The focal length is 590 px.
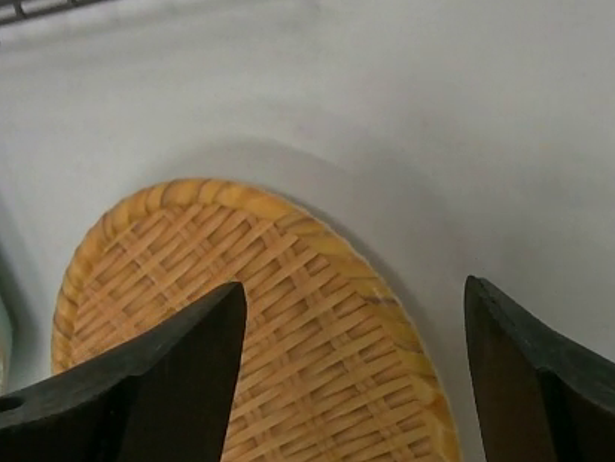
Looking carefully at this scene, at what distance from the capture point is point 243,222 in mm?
188

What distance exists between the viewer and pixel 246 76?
0.20 m

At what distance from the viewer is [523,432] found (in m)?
0.09

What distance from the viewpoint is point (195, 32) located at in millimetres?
206

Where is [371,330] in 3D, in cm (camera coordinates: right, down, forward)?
(1.8, 2.8, 16.5)

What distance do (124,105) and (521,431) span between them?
19.3 centimetres

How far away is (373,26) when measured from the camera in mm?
170

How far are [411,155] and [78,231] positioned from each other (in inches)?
6.27

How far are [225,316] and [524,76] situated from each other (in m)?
0.10

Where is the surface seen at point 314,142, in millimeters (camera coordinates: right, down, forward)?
(3, -28, 187)

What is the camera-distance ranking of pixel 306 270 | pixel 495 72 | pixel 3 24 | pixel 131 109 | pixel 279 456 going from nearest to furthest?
1. pixel 495 72
2. pixel 306 270
3. pixel 279 456
4. pixel 131 109
5. pixel 3 24

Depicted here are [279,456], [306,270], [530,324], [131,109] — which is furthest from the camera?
[131,109]

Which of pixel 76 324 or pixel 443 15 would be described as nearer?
pixel 443 15

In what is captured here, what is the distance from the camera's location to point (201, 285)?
0.20 metres

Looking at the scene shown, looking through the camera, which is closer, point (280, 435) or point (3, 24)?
point (280, 435)

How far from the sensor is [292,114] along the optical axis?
190mm

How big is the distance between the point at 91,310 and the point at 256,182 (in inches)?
3.47

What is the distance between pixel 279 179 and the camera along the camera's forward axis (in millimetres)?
197

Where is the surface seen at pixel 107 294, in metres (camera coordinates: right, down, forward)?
(-0.074, 0.024, 0.231)

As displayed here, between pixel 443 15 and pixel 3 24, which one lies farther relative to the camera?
pixel 3 24

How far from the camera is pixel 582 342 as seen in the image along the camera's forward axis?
15.1 cm

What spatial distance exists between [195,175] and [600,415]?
0.17 meters

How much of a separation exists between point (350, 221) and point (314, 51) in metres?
0.05
